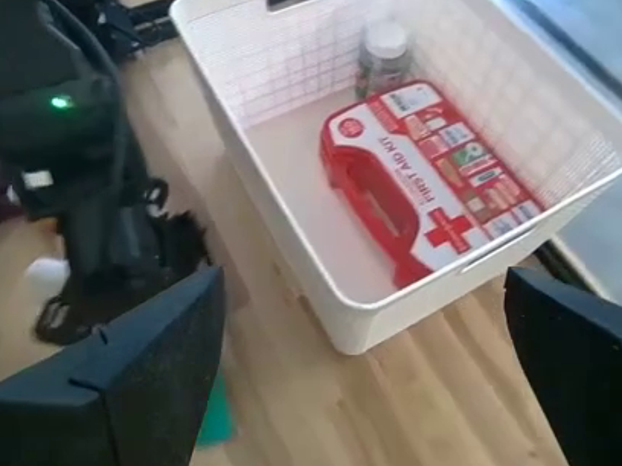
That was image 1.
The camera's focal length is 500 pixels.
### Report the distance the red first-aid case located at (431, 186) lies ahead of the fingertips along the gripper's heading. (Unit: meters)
about 0.414 m

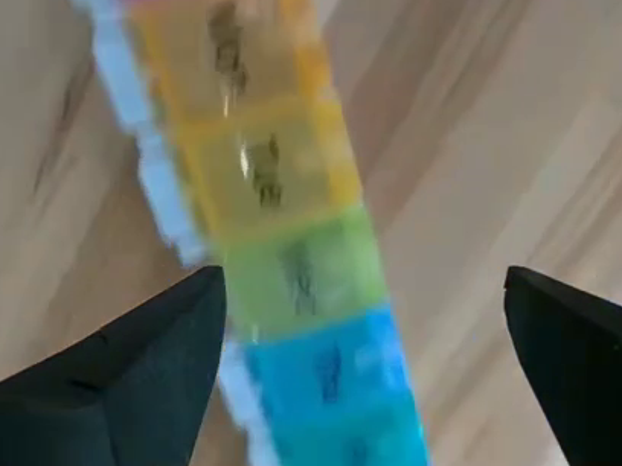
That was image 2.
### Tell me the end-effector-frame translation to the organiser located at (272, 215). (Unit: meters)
0.026 m to the left, 0.005 m up, 0.026 m forward

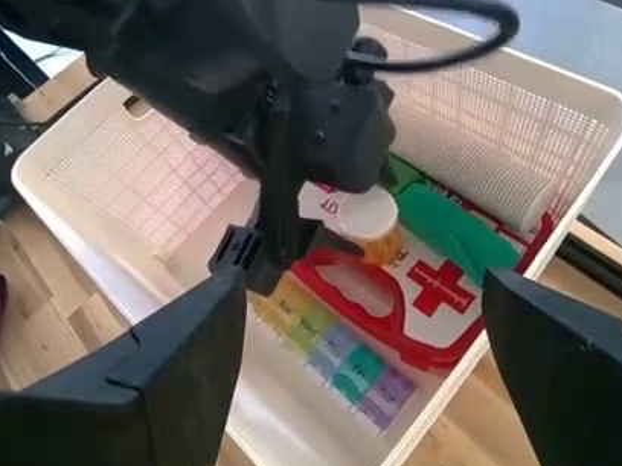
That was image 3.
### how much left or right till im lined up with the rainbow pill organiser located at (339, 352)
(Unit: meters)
0.001 m to the left

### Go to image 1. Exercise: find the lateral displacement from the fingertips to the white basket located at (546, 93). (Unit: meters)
0.203 m to the right

